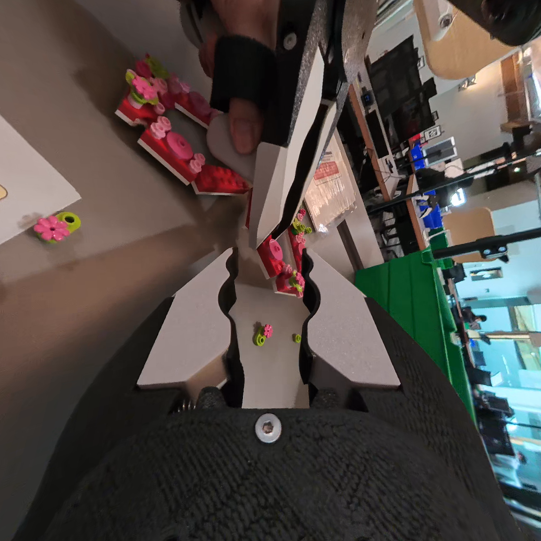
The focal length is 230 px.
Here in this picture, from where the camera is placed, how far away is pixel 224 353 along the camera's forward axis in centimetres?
7.1

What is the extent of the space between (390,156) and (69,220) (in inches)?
83.45

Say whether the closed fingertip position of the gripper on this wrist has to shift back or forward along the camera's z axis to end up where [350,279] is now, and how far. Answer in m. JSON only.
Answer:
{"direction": "forward", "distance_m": 0.188}

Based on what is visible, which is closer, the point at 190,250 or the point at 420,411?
the point at 420,411

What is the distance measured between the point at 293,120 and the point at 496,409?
5990 millimetres

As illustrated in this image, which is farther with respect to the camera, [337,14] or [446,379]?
[337,14]

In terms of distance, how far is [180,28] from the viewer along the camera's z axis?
0.174 metres

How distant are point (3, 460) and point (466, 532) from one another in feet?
0.421

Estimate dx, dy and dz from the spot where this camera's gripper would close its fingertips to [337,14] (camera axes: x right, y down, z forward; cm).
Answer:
(2.9, -9.4, -5.8)

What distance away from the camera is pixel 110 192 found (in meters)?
0.115

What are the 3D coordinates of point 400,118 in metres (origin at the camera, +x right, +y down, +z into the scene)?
(1.484, -1.738, 2.595)

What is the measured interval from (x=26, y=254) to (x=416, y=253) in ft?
1.204

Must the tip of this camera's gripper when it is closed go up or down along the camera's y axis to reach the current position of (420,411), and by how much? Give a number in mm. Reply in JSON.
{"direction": "down", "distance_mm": 49}

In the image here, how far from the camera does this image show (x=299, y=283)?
0.509 ft

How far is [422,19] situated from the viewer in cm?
26.4

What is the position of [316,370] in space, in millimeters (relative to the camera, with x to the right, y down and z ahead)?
(14, 31, 71)

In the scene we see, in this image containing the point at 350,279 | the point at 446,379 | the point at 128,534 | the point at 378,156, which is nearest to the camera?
the point at 128,534

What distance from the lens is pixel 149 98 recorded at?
112 mm

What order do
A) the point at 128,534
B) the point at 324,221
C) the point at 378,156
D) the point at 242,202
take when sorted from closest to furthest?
1. the point at 128,534
2. the point at 242,202
3. the point at 324,221
4. the point at 378,156

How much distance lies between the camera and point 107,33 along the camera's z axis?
0.130 metres

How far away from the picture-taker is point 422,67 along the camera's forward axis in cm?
462.9

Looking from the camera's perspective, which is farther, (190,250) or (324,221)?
(324,221)

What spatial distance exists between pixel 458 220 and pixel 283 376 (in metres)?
1.775

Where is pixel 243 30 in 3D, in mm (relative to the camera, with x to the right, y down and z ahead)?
(-12, -108, 102)

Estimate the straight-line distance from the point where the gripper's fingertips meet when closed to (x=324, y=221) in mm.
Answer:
172

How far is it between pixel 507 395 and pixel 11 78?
6993mm

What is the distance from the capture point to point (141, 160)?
13.1cm
